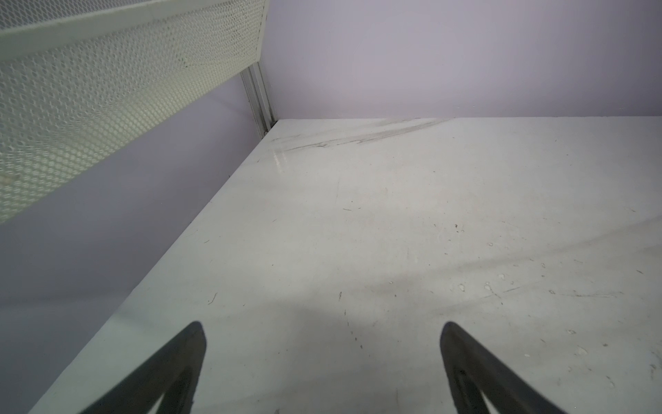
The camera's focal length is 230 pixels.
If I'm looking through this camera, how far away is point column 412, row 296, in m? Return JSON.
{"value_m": 0.186}
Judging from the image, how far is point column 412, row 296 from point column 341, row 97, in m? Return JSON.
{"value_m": 0.352}
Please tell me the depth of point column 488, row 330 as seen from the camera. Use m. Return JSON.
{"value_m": 0.162}
